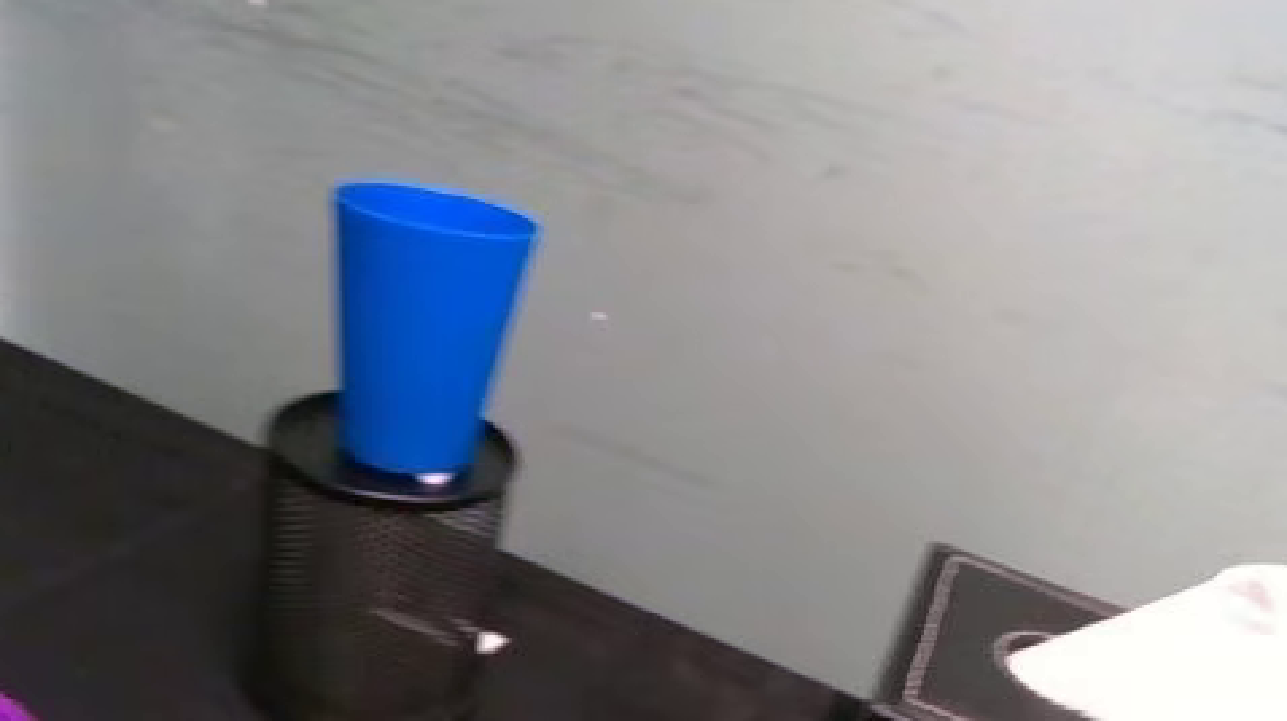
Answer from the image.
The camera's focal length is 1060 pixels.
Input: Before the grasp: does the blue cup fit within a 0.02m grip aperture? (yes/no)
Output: No.
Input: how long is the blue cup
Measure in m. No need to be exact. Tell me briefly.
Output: End to end, the blue cup spans about 0.09m.
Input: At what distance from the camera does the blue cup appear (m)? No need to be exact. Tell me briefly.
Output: Along the camera's viewing axis, the blue cup is 0.30m out.
